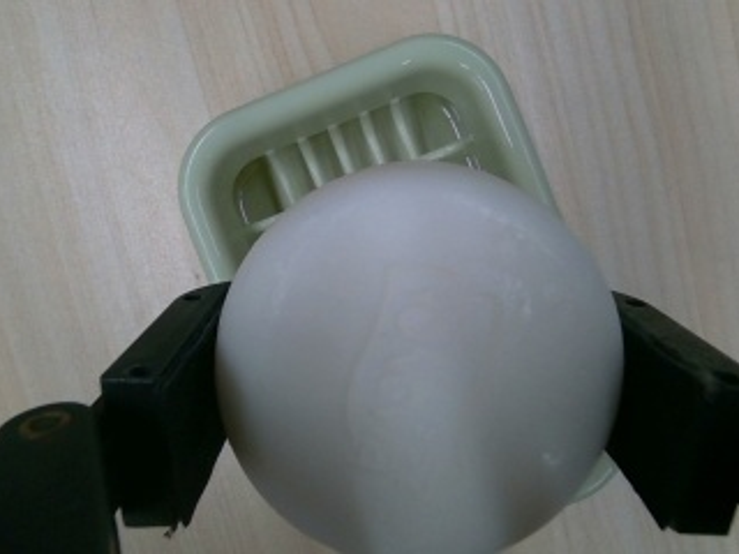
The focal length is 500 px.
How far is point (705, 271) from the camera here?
0.519ft

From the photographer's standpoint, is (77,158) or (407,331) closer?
(407,331)

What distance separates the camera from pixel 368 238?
2.70 inches

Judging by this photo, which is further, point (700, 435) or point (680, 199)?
point (680, 199)

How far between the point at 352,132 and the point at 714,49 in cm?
11.6

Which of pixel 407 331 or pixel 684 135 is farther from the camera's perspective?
pixel 684 135

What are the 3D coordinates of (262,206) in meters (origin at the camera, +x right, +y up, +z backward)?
(-0.029, 0.019, -0.137)

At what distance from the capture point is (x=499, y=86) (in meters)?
0.12

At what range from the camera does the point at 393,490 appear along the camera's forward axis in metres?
0.07

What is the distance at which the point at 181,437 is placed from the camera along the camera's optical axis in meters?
0.07

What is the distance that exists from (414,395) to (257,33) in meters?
0.13

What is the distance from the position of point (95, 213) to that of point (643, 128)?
0.556ft

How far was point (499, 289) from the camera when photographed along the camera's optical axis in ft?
0.23

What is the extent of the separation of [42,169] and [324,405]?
0.439ft

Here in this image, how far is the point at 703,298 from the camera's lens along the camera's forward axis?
0.16m

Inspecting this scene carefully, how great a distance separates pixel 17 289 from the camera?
15.2 cm

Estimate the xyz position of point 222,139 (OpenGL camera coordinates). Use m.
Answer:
(-0.035, 0.033, -0.118)
